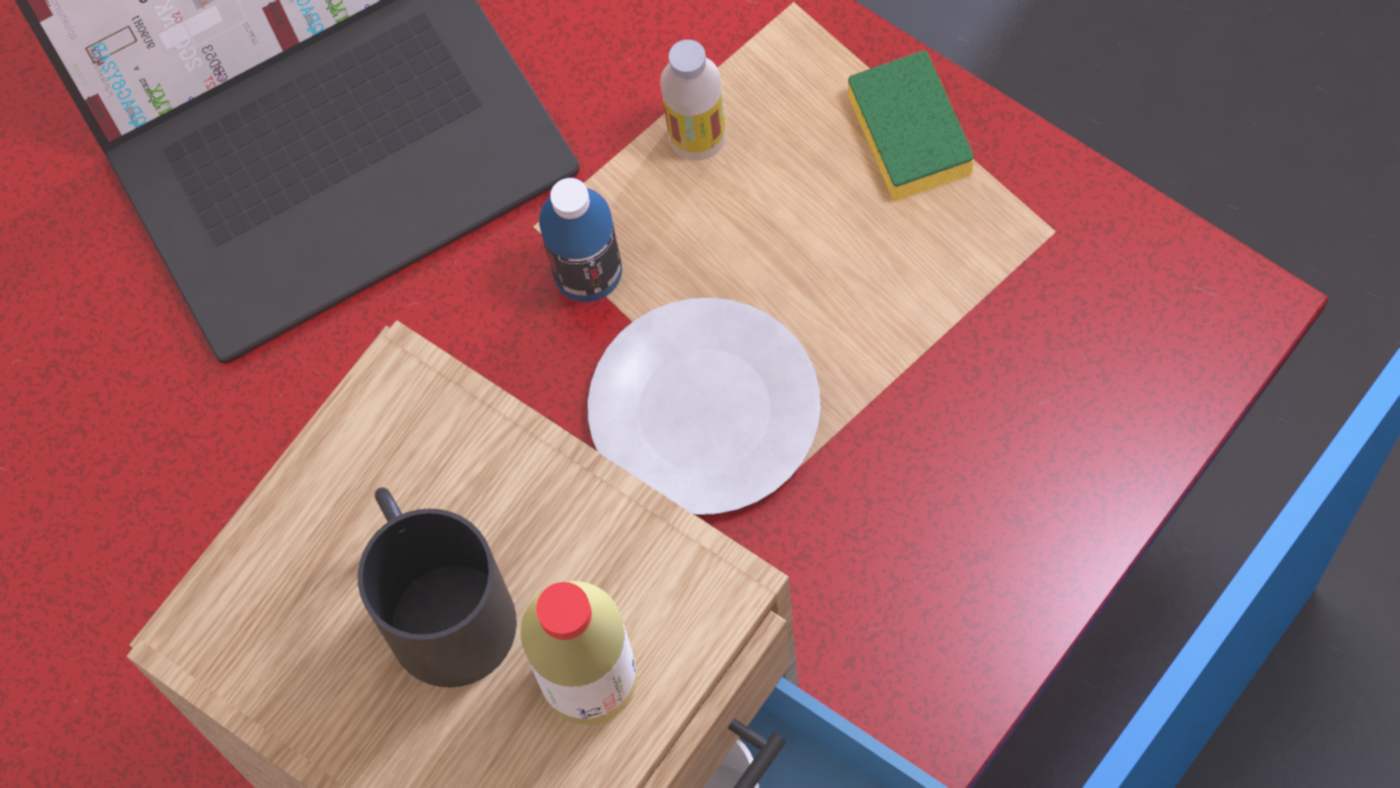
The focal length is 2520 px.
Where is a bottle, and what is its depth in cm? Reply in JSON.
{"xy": [580, 242], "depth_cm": 206.4}
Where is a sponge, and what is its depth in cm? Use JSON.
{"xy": [910, 125], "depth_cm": 217.0}
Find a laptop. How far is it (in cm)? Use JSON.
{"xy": [300, 141], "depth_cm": 222.4}
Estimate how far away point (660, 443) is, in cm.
210.6
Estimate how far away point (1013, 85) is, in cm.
294.6
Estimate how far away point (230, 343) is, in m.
2.156
